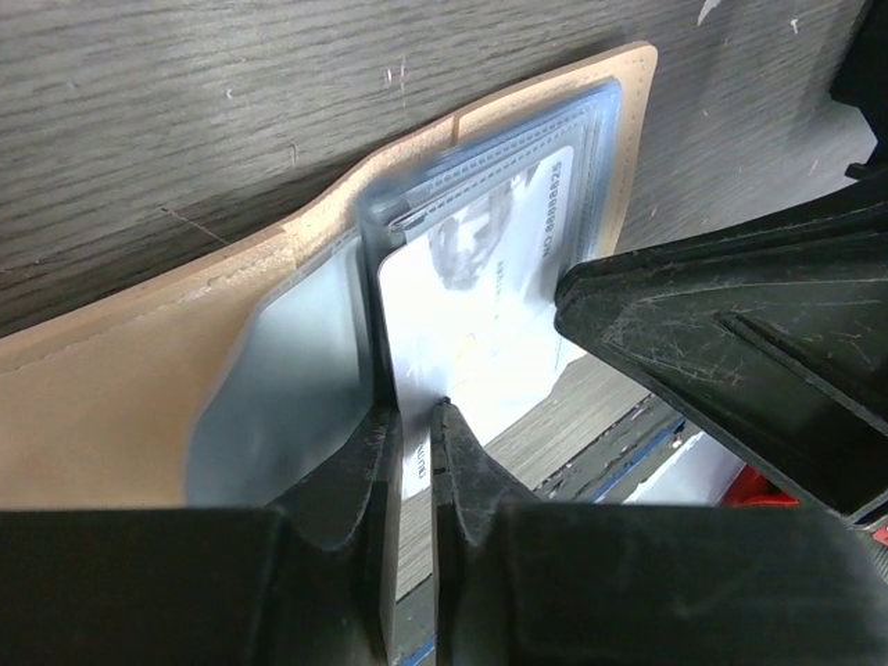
> Taking the tan card holder at pixel (43, 422) as the reference, is the thin glossy silvery credit card at pixel (468, 280) farther or closer from the camera's point of view?
farther
> Does the thin glossy silvery credit card at pixel (468, 280) lie to the left of the claw here? Answer yes or no.
No
> Up or down: where is the thin glossy silvery credit card at pixel (468, 280) in the image relative to the tan card holder at pixel (43, 422)?
up
> Going sideways, which direction moves the gripper toward the tan card holder at pixel (43, 422): right or left?
left
